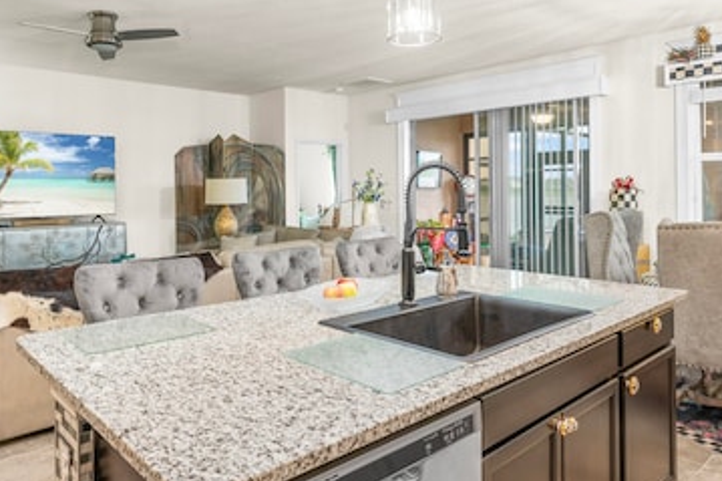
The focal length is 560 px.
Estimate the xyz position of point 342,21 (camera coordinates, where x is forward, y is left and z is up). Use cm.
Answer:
(423, 16, 173)

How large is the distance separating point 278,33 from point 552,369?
3759mm

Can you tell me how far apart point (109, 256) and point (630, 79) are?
5371 millimetres

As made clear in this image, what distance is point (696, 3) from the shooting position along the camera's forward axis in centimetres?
421

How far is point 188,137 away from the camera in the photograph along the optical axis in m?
6.82

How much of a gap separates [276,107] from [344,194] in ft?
5.19

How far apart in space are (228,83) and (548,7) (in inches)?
150

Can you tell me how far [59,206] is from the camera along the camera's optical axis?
5439mm

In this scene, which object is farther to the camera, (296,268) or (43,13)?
(43,13)

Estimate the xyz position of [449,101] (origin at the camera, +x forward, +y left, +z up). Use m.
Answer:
(6.36, -0.97, 1.60)

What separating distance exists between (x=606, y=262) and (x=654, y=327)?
1.84 metres

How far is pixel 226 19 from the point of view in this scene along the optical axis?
4023 mm

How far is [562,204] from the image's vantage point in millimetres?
5807

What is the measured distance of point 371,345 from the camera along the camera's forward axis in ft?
4.86

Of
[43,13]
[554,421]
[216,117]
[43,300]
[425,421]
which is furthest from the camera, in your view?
[216,117]

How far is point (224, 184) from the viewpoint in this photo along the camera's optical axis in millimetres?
6321

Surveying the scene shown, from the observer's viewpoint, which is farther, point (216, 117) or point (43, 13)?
point (216, 117)

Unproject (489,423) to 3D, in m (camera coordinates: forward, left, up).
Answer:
(1.32, -0.27, -0.39)

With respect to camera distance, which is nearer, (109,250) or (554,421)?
(554,421)

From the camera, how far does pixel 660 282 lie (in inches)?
115

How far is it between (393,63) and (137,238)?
3.60 metres

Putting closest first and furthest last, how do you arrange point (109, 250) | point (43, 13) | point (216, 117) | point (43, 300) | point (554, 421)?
point (554, 421), point (43, 300), point (43, 13), point (109, 250), point (216, 117)

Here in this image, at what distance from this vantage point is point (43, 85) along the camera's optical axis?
5.50 m
